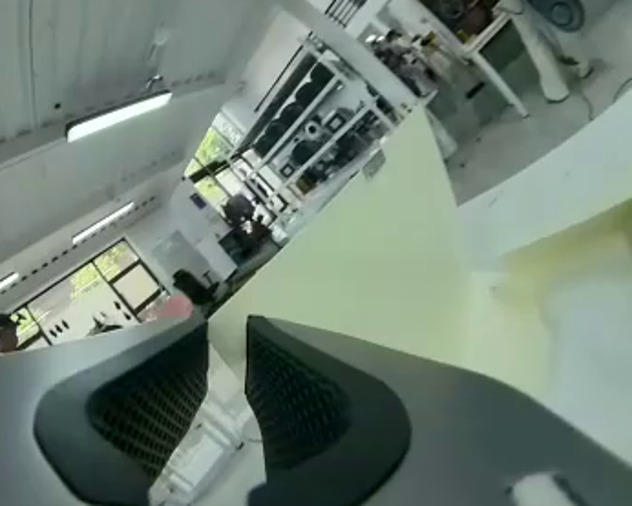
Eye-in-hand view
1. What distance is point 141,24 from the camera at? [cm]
145.3 centimeters.
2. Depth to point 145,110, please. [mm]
2044 millimeters.
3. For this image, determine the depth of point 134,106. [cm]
185.8 centimeters.
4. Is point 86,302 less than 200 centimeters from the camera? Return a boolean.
False
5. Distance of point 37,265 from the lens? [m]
3.425 meters.
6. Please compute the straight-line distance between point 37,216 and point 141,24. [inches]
112.8 inches.
